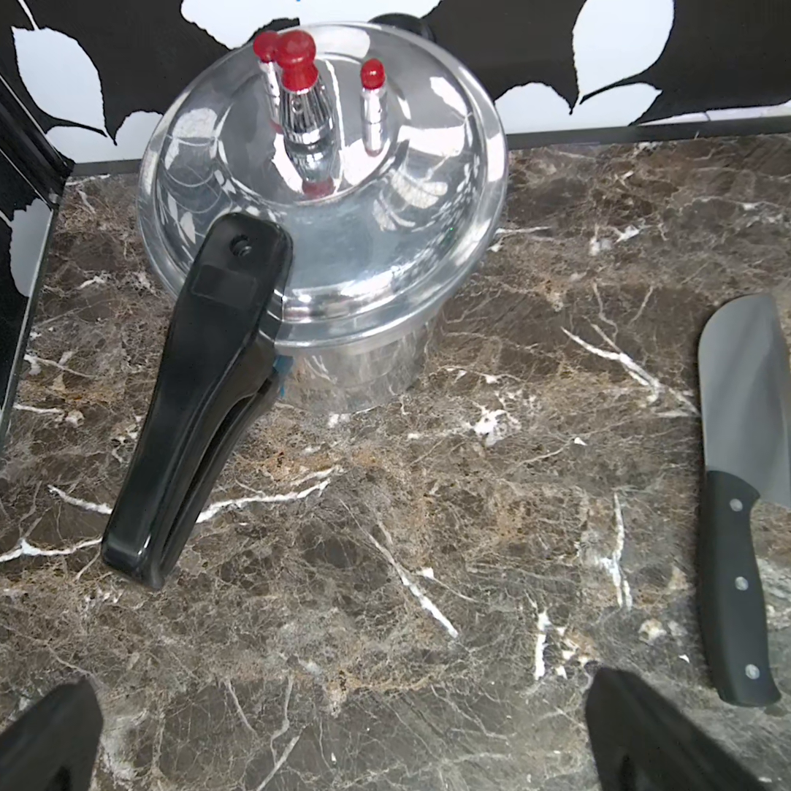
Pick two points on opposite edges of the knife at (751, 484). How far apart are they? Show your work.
Real size: about 27.3 cm
Opposite edges: (751, 705), (752, 295)
Size in pixels = sqrt((752 - 751)^2 + (705 - 295)^2) = 410 px
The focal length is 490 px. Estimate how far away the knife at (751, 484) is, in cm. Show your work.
Distance from the camera = focal length * real size / size in pixels = 490 * 27.3 / 410 = 32.6 cm
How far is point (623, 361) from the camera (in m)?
0.38
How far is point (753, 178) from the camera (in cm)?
40.8
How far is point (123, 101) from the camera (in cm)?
45.2
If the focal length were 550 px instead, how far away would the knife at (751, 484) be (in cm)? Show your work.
Distance from the camera = focal length * real size / size in pixels = 550 * 27.3 / 410 = 36.6 cm
